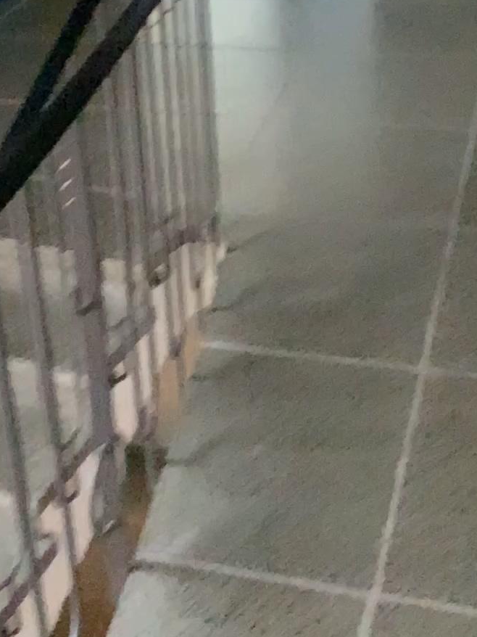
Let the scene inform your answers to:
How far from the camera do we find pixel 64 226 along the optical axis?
2.76 metres

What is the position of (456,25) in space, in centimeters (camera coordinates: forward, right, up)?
(458, 88, 118)

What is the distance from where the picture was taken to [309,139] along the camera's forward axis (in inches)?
145

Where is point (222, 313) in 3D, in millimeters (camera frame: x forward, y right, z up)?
(2874, -39, 14)

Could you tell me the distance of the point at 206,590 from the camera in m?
2.10

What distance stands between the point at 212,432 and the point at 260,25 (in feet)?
8.76

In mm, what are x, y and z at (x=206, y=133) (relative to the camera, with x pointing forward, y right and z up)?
(3298, -93, 530)

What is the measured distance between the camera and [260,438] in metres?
2.46

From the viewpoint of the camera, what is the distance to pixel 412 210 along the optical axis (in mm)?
3242

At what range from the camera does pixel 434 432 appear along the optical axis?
2435 mm

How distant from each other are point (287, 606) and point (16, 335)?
119 centimetres

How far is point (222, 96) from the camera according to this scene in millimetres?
4043

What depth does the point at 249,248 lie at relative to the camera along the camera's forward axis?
3.12 metres

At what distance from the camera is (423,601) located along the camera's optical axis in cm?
205
